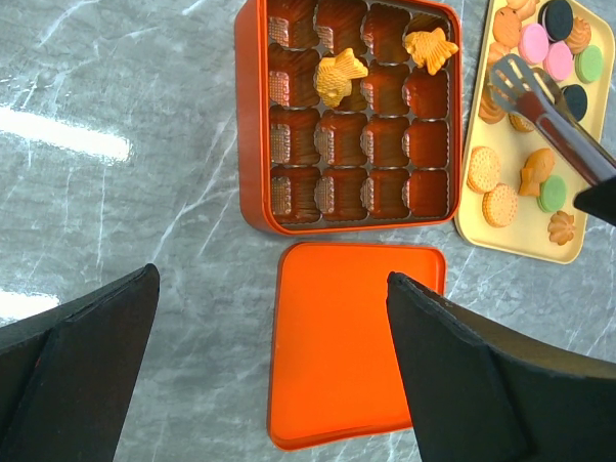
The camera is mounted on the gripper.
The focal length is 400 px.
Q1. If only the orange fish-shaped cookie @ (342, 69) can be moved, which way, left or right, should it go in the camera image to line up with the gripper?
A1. left

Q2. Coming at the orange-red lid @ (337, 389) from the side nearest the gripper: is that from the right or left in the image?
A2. left

